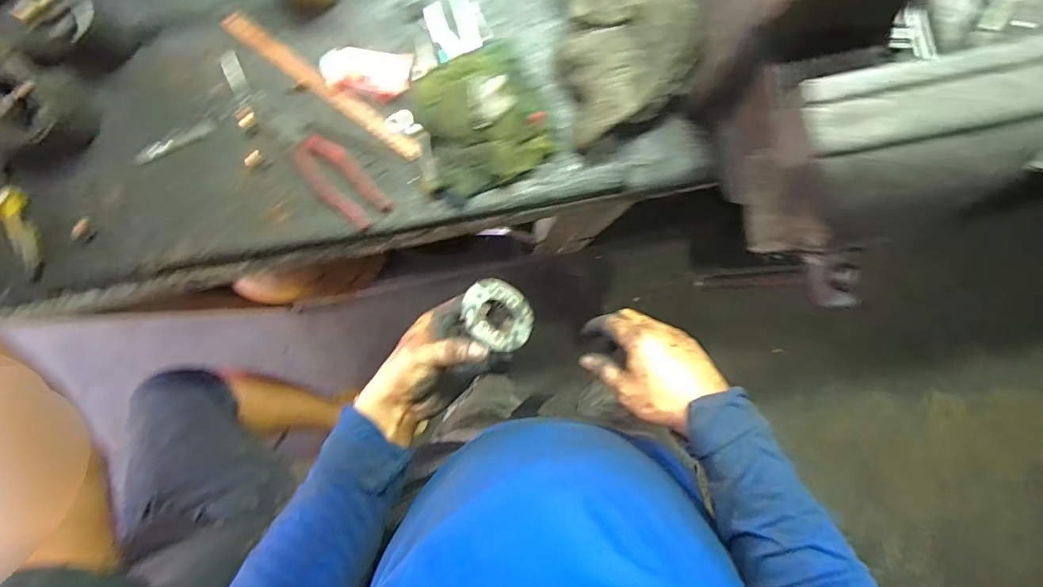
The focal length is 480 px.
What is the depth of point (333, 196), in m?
0.567
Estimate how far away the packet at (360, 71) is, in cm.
56.5
